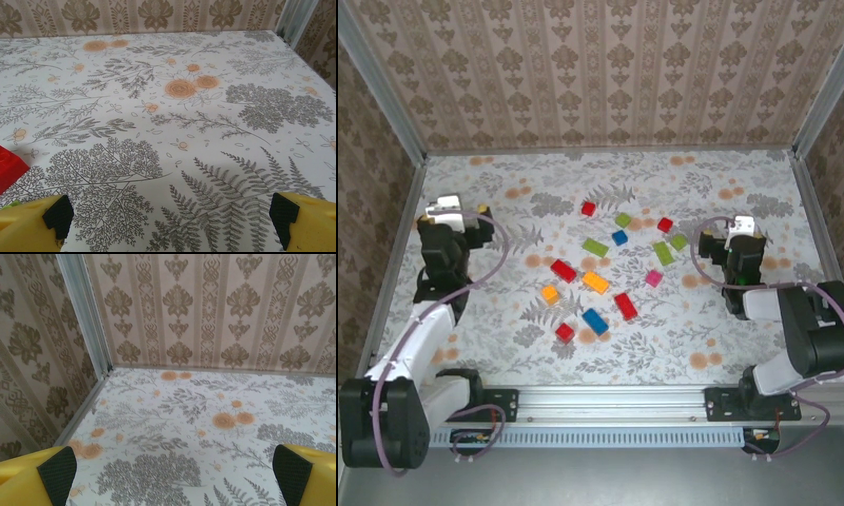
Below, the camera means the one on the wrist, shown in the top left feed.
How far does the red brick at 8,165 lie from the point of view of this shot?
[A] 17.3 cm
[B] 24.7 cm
[A] 17.3 cm
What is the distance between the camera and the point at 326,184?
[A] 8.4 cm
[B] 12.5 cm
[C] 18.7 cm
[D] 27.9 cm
[C] 18.7 cm
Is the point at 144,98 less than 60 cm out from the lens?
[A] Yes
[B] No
[A] Yes
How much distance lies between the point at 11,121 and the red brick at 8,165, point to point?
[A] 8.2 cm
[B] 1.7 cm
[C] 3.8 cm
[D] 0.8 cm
[A] 8.2 cm
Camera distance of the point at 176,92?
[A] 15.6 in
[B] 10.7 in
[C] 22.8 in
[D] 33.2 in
[B] 10.7 in
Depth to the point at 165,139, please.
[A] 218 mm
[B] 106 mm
[A] 218 mm
